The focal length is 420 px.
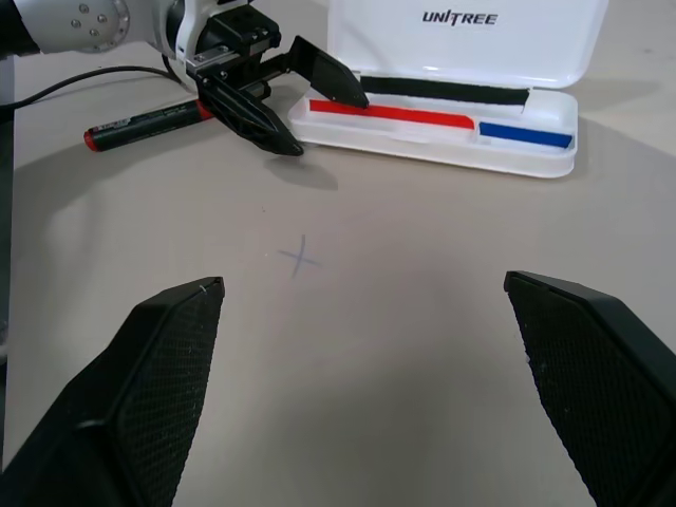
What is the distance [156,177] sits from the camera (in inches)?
11.45

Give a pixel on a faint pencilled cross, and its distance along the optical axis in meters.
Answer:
(301, 258), 0.227 meters

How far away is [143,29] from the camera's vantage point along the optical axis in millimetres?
287

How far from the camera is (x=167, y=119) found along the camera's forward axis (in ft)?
1.057

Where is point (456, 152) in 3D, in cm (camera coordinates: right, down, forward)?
(7.7, -6.2, 25.6)

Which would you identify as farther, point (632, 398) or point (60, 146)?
point (60, 146)

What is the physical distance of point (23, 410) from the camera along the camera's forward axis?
186 millimetres

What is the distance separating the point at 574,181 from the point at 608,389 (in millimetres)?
216

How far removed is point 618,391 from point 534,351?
0.026 meters

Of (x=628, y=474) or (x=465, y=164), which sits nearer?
(x=628, y=474)

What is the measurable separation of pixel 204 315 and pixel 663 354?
8.2 centimetres

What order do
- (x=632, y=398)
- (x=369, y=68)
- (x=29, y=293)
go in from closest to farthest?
1. (x=632, y=398)
2. (x=29, y=293)
3. (x=369, y=68)

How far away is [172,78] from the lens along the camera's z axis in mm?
398

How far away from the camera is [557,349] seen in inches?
3.17

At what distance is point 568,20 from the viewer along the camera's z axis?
0.254 meters

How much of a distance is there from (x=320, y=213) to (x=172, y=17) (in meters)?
0.165

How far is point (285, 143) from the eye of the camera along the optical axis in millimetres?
252

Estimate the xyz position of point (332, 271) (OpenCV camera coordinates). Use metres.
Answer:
(0.000, 0.009, 0.217)
